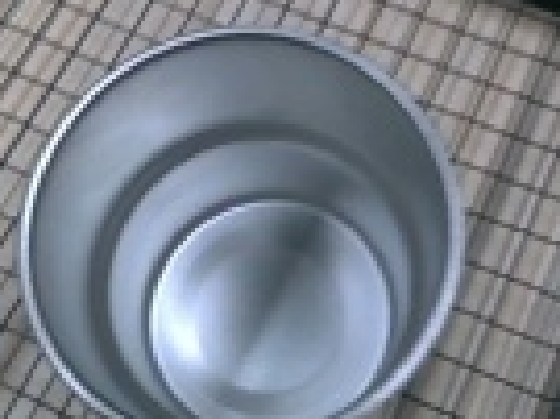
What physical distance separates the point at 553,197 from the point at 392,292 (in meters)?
0.056

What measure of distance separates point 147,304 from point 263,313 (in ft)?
0.102

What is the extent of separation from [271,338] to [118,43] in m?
0.103

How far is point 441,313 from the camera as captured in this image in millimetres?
150

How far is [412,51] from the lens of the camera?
0.892 feet

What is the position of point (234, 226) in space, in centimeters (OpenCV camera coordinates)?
(-1.2, 0.4, 25.4)

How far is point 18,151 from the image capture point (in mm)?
268

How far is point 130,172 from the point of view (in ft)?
0.665

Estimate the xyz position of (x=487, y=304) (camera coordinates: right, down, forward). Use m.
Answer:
(0.057, 0.026, 0.246)

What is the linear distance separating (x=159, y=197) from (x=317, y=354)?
61 mm

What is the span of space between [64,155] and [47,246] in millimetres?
18

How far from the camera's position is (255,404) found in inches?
9.48

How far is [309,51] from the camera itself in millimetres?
172

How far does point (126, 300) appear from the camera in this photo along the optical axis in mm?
227

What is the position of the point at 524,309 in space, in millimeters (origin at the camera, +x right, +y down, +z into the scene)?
(67, 27, 245)

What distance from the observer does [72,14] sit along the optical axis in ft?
0.922

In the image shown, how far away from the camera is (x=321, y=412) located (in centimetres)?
23.9
